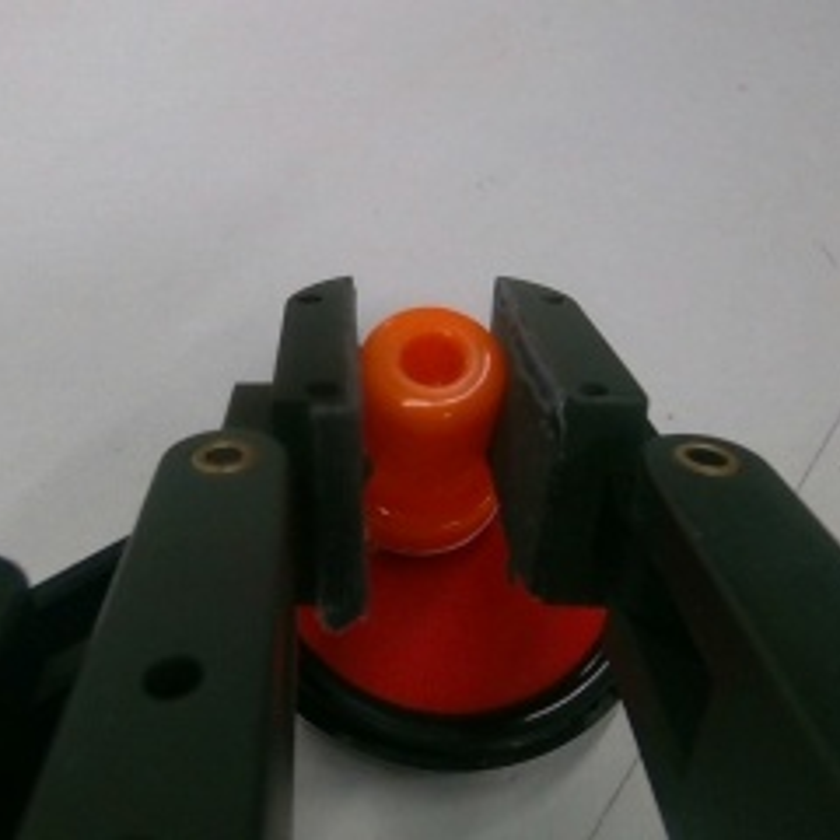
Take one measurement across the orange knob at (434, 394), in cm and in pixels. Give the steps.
True size: about 3.2 cm
Opposite edges: (434, 309), (434, 551)
Size in pixels = 551 - 309 = 242 px
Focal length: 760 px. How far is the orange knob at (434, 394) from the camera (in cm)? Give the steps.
Depth = focal length * true size / size in pixels = 760 * 3.2 / 242 = 10.0 cm
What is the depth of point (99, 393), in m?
0.134
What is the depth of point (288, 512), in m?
0.072
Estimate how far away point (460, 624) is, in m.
0.108
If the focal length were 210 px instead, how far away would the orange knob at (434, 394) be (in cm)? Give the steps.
Depth = focal length * true size / size in pixels = 210 * 3.2 / 242 = 2.8 cm
